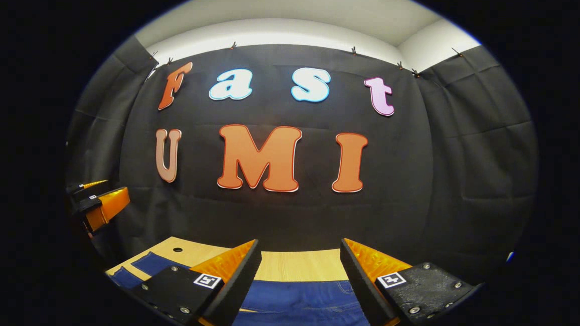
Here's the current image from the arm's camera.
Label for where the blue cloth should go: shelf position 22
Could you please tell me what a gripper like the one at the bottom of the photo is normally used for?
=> It is normally used for grasping and holding objects.
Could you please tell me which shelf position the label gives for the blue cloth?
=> The label gives shelf position 22.
Calculate the distance from the spot at pixel [198, 181] to the spot at pixel [316, 71]. In m, please. Round it. Answer in a sentence.
=> The real-world distance between the spot at pixel [198, 181] and the spot at pixel [316, 71] is approximately 0.82 m.
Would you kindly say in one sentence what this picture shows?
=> The picture shows a gripper's view of a wooden table with blue cloth on it, in front of a black curtain decorated with large letters.
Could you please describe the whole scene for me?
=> A fisheye view shows a black curtain backdrop with large colourful letters on it reading "Fast UMI". Below it is a light wooden table with dark blue fabric on it. Black and orange gripper fingers with small square markers reach in from the bottom, and another black and orange device is visible at the left.
From this vantage point, how far off is the tabletop at [297, 272]? In m, please. Round it. Answer in a sentence.
=> Seen from the camera, the tabletop at [297, 272] lies at a depth of 0.49 m.
